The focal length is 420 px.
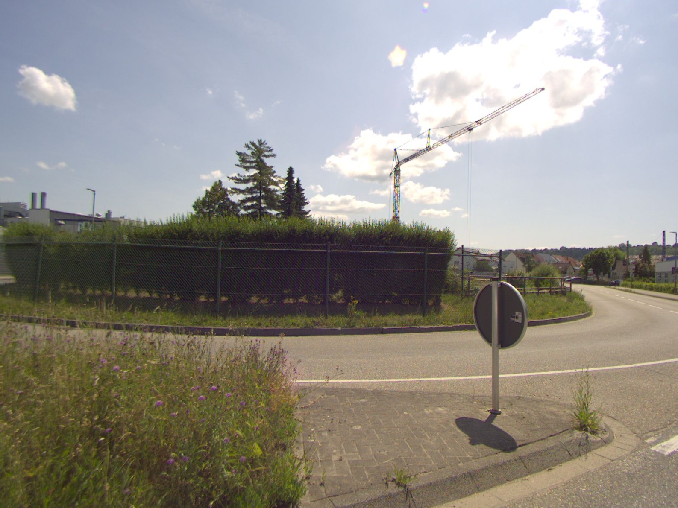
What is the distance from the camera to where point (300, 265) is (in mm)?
12614

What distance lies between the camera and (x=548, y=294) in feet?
63.7

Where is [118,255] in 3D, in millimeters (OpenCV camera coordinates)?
(-6897, 41, 13152)

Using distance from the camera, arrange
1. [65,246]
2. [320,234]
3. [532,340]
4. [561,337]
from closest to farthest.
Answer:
[532,340] < [561,337] < [320,234] < [65,246]

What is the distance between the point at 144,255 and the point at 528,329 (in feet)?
36.6

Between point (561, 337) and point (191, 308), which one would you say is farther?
point (191, 308)

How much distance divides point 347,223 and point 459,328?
14.8ft

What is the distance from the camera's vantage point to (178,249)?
12623 millimetres

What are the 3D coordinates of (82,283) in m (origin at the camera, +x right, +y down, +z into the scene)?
(-8.44, 0.94, 13.85)

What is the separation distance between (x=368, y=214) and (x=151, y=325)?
6.72 meters

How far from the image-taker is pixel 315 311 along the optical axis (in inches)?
442

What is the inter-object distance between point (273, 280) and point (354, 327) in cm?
342

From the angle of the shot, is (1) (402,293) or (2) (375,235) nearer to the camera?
(2) (375,235)

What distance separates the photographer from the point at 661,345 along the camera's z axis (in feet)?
27.1

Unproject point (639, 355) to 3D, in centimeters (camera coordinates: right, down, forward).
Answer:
(515, 167, 719)

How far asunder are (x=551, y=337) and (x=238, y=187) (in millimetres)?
56204

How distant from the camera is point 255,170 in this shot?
5612cm

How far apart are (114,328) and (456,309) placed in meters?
9.42

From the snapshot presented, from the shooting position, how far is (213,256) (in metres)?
12.4

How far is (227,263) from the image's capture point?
12.4 metres

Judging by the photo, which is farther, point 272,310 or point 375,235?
point 375,235

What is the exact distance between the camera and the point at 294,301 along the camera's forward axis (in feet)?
41.2

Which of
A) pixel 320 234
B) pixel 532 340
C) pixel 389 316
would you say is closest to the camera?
pixel 532 340
